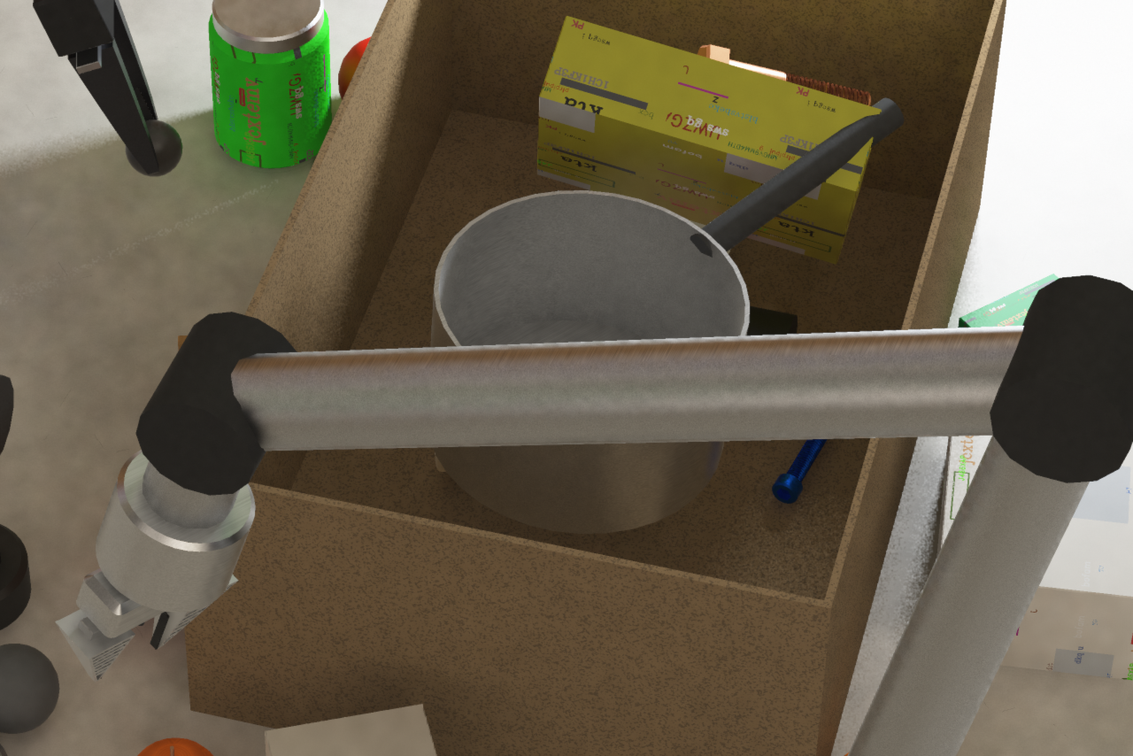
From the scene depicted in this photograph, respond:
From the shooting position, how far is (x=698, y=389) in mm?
1816

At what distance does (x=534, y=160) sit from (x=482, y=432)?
993mm

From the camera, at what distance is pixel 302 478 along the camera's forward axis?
8.637 ft

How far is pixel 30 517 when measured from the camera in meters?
2.607

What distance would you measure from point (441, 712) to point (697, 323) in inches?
12.72

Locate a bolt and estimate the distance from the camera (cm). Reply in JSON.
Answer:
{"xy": [797, 472], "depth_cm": 262.6}

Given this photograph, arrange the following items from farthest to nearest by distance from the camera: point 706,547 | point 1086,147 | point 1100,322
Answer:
point 1086,147, point 706,547, point 1100,322

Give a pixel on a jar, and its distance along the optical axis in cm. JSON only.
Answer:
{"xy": [270, 80], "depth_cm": 278.4}

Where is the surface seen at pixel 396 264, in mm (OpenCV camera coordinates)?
(-121, -80, 2780)

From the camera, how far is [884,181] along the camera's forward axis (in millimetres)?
2838

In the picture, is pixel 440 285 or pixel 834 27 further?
pixel 834 27

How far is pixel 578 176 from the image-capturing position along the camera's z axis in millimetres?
2710

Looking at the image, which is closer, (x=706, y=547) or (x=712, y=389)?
(x=712, y=389)

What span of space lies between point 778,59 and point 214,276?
1.402ft

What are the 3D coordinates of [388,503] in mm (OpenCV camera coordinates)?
(-119, 83, 2618)

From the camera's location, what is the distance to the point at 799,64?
278.1cm

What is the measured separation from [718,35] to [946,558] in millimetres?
1003

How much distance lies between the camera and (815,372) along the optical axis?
1.786 m

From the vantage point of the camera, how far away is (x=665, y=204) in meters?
2.708
